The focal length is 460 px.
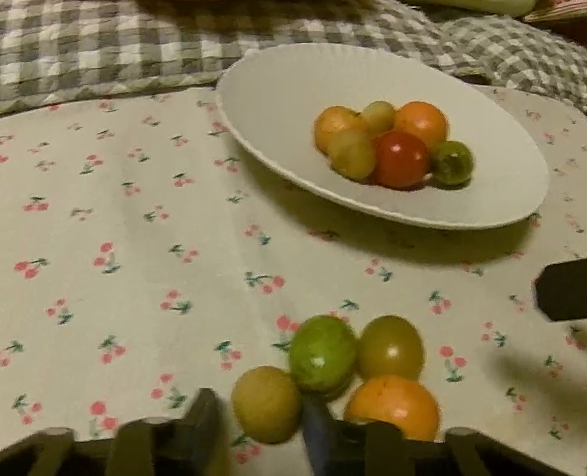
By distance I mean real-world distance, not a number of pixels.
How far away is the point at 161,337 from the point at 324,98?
21.3cm

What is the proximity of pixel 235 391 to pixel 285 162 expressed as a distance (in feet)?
0.414

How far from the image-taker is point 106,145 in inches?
10.49

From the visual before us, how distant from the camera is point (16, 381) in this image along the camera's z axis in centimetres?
15.4

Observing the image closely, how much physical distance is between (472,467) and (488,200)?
19.7cm

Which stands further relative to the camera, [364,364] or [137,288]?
[137,288]

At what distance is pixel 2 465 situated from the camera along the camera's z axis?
0.069m

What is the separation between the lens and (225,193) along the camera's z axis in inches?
9.85

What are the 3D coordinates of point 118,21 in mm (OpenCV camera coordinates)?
(-131, -173, 312)

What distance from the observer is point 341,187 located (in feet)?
0.778

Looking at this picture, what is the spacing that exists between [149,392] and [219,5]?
32.1cm

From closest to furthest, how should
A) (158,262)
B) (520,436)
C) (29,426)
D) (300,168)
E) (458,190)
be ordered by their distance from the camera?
(29,426) < (520,436) < (158,262) < (300,168) < (458,190)

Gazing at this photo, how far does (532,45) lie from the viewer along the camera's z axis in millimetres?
473

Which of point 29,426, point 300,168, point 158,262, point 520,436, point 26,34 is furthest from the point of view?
point 26,34

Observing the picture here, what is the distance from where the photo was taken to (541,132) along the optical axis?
385 millimetres

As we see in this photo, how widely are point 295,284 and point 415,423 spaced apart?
0.299 ft

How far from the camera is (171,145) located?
10.99 inches

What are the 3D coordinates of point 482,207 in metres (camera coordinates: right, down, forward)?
(0.102, -0.018, 0.233)

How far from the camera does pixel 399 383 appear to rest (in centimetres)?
15.2

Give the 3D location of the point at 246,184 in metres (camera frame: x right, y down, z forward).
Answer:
(-0.026, -0.031, 0.258)

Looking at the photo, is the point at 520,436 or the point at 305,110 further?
the point at 305,110

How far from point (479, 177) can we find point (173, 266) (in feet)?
0.636

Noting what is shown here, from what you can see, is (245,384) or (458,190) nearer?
(245,384)
